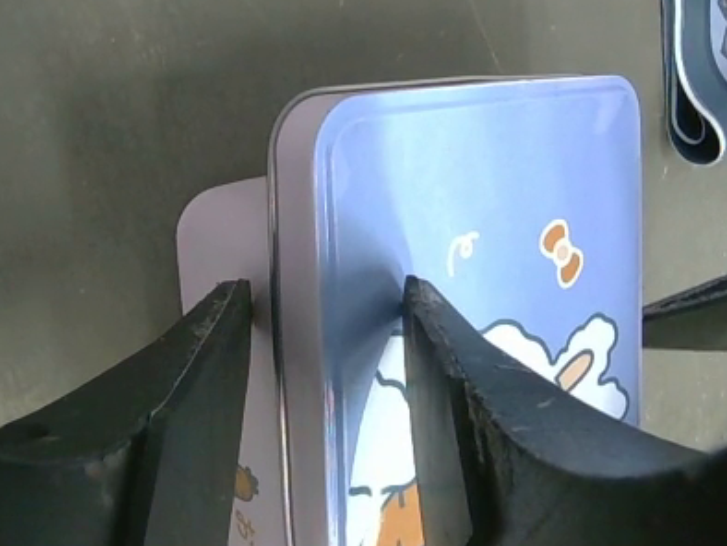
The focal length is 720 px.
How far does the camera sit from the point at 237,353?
12.6 cm

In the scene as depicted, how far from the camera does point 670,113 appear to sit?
12.54 inches

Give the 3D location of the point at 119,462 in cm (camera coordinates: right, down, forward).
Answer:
(-2.1, 1.6, 6.2)

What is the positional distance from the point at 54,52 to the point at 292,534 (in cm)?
11.2

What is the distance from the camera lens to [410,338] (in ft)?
0.447

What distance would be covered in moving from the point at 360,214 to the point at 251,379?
43mm

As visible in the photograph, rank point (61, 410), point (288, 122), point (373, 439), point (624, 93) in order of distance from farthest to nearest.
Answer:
point (624, 93) > point (373, 439) > point (288, 122) > point (61, 410)

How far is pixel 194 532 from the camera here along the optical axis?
0.094 m

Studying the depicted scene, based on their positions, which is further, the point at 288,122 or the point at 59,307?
the point at 59,307

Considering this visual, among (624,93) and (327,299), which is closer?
(327,299)

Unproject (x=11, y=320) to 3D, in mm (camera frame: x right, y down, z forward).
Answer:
(-75, 10, 150)

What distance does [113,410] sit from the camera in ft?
0.271

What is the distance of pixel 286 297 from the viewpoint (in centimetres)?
13.7

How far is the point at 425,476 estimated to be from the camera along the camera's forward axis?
11.7 centimetres

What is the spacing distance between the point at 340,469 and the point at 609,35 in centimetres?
20.9

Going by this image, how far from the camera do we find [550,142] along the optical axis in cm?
17.4

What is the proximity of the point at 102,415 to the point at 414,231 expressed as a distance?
83mm

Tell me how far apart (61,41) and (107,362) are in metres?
0.074

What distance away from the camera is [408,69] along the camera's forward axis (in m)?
0.210

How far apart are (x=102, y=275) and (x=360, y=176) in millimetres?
67

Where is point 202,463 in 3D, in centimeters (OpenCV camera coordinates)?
(-2.2, 2.5, 9.7)

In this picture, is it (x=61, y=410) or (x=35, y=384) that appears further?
(x=35, y=384)

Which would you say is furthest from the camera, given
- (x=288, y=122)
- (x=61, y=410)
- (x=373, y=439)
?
(x=373, y=439)
